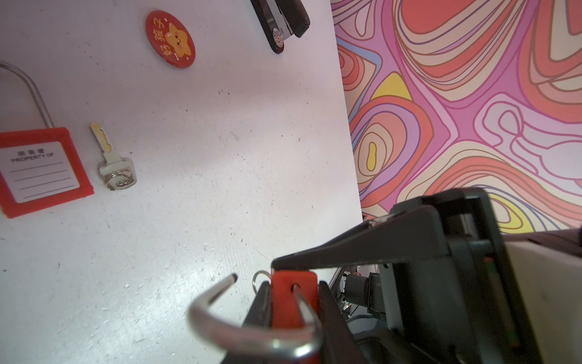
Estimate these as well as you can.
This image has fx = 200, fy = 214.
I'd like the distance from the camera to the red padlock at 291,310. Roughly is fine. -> From where the picture was taken, the red padlock at 291,310 is about 8 centimeters away.
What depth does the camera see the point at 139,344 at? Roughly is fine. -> Measured from the camera, the point at 139,344 is 18 centimeters away.
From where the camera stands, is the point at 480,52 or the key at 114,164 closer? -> In this photo, of the point at 480,52 and the key at 114,164, the one closer to the camera is the key at 114,164.
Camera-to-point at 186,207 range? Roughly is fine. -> The point at 186,207 has a depth from the camera of 22 centimeters.
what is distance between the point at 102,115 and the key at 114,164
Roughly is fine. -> The actual distance between the point at 102,115 and the key at 114,164 is close to 4 centimeters.
